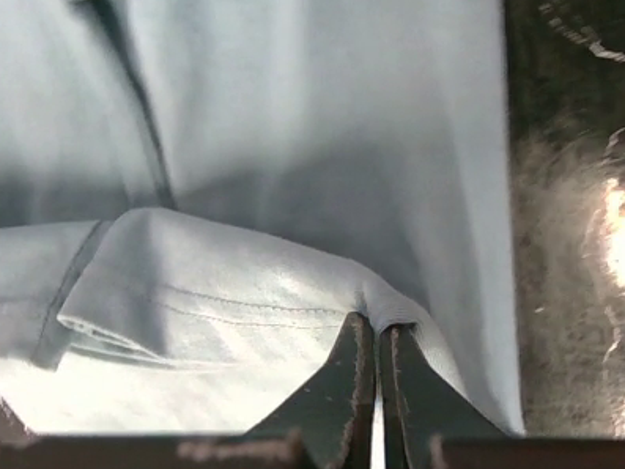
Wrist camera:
1. What's the depth of the surface at [482, 213] in this frame?
1: 92 millimetres
2: 438 millimetres
3: 42 millimetres
4: 201 millimetres
4
2. How much is the distance from the surface at [269, 110] to the surface at [57, 60]?
1: 161 millimetres
2: 79 millimetres
3: 326 millimetres
2
3. Tell me how far it is between the surface at [347, 96] and the surface at [369, 140].
16 millimetres.
